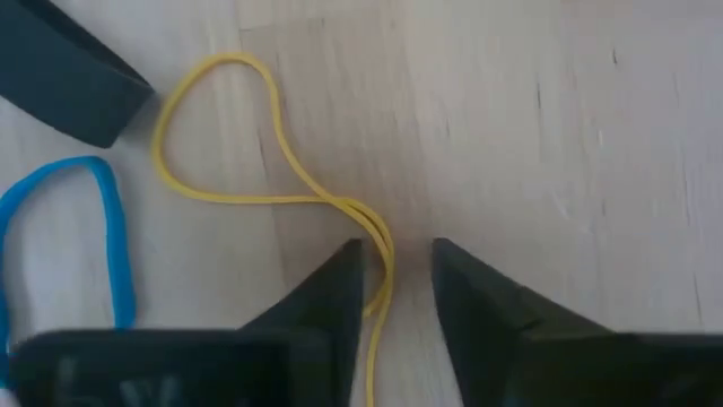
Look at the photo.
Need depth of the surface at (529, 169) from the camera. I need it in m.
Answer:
0.090 metres
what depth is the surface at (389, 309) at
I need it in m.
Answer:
0.095 metres
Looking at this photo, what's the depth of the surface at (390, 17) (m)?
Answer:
0.089 metres
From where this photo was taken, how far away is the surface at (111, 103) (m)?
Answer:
0.083 metres
